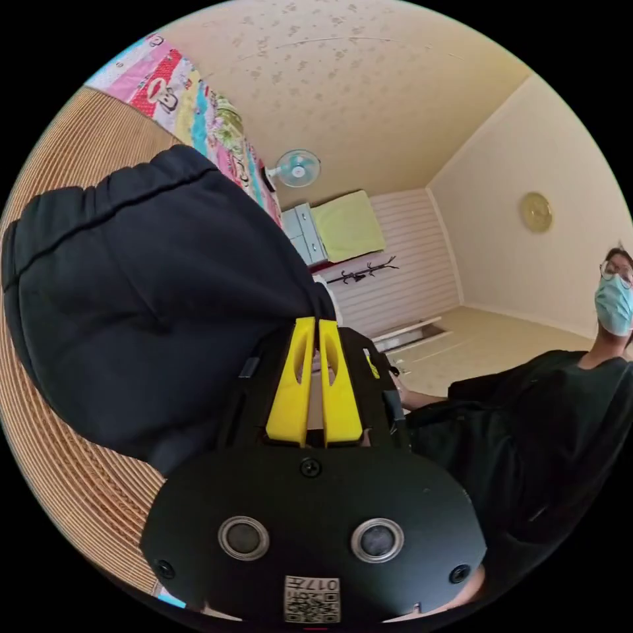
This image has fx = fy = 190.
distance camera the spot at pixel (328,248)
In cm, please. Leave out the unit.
275.5
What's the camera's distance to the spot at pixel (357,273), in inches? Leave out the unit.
120.5
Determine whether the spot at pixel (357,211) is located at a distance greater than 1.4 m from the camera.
Yes.
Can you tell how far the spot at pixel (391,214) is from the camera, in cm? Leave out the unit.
286.6
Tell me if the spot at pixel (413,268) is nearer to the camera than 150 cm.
No.
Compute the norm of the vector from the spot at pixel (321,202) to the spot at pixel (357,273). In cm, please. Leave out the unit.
132.3
